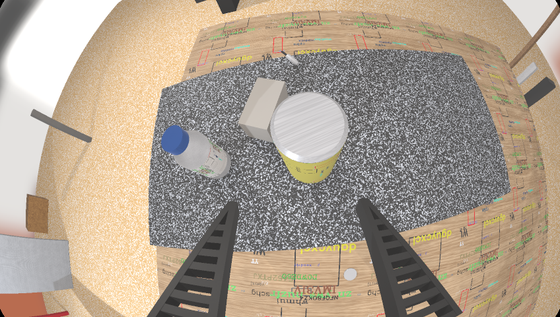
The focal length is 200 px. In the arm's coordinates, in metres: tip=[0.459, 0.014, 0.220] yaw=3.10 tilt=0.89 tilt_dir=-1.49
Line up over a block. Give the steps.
Block: pixel (262, 107)
Where the gripper would land, going straight down: (306, 209)
Error right in the image ≈ -0.050 m
Error up in the image ≈ 0.128 m
Image right, in the arm's axes = (cos(yaw), sin(yaw)) = (cos(3.10), sin(3.10)) = (-0.999, 0.042)
Image up, in the arm's axes = (-sin(yaw), cos(yaw)) = (-0.042, -0.999)
Move = error right × image right + error up × image up = -0.050 × (-0.999, 0.042) + 0.128 × (-0.042, -0.999) = (0.045, -0.130) m
Target = tip + move = (0.459, 0.014) + (0.045, -0.130) = (0.504, -0.116) m
Distance to move = √(0.045² + (-0.130)²) = 0.138 m
Lined up to begin with (within 0.02 m)? 0.138 ≥ 0.02, so no
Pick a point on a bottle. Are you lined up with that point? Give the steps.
Bottle: pixel (196, 152)
Where the gripper would land, going straight down: (306, 209)
Error right in the image ≈ -0.116 m
Error up in the image ≈ 0.059 m
Image right, in the arm's axes = (cos(yaw), sin(yaw)) = (cos(3.10), sin(3.10)) = (-0.999, 0.042)
Image up, in the arm's axes = (-sin(yaw), cos(yaw)) = (-0.042, -0.999)
Move = error right × image right + error up × image up = -0.116 × (-0.999, 0.042) + 0.059 × (-0.042, -0.999) = (0.113, -0.064) m
Target = tip + move = (0.459, 0.014) + (0.113, -0.064) = (0.572, -0.050) m
Distance to move = √(0.113² + (-0.064)²) = 0.130 m
Lined up (within 0.02 m)? 0.130 ≥ 0.02, so no
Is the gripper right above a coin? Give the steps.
Coin: pixel (350, 274)
Where the gripper would land, going straight down: (306, 209)
Error right in the image ≈ 0.059 m
Error up in the image ≈ -0.095 m
Image right, in the arm's axes = (cos(yaw), sin(yaw)) = (cos(3.10), sin(3.10)) = (-0.999, 0.042)
Image up, in the arm's axes = (-sin(yaw), cos(yaw)) = (-0.042, -0.999)
Move = error right × image right + error up × image up = 0.059 × (-0.999, 0.042) + (-0.095) × (-0.042, -0.999) = (-0.055, 0.097) m
Target = tip + move = (0.459, 0.014) + (-0.055, 0.097) = (0.404, 0.111) m
Distance to move = √((-0.055)² + 0.097²) = 0.112 m
Lined up (within 0.02 m)? 0.112 ≥ 0.02, so no
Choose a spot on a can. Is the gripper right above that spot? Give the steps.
Can: pixel (309, 135)
Where the gripper would land, going straight down: (306, 209)
Error right in the image ≈ 0.007 m
Error up in the image ≈ 0.056 m
Image right, in the arm's axes = (cos(yaw), sin(yaw)) = (cos(3.10), sin(3.10)) = (-0.999, 0.042)
Image up, in the arm's axes = (-sin(yaw), cos(yaw)) = (-0.042, -0.999)
Move = error right × image right + error up × image up = 0.007 × (-0.999, 0.042) + 0.056 × (-0.042, -0.999) = (-0.009, -0.056) m
Target = tip + move = (0.459, 0.014) + (-0.009, -0.056) = (0.450, -0.042) m
Distance to move = √((-0.009)² + (-0.056)²) = 0.057 m
Lined up (within 0.02 m)? 0.057 ≥ 0.02, so no
